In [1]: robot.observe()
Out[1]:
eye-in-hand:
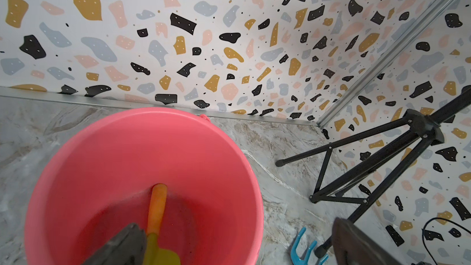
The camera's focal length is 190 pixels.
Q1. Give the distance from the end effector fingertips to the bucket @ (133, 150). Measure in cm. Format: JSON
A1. {"value_cm": 21.9}

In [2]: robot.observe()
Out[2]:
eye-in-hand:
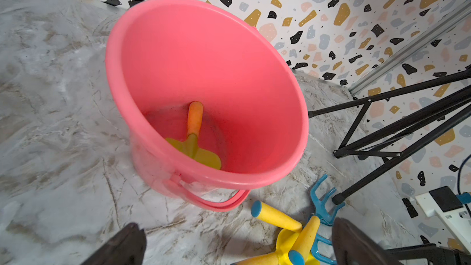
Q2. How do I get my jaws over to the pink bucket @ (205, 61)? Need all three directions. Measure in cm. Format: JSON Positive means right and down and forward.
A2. {"right_cm": -5.0, "down_cm": -3.2, "forward_cm": 23.2}

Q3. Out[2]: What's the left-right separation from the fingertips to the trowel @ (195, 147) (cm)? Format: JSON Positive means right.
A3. {"right_cm": -5.7}

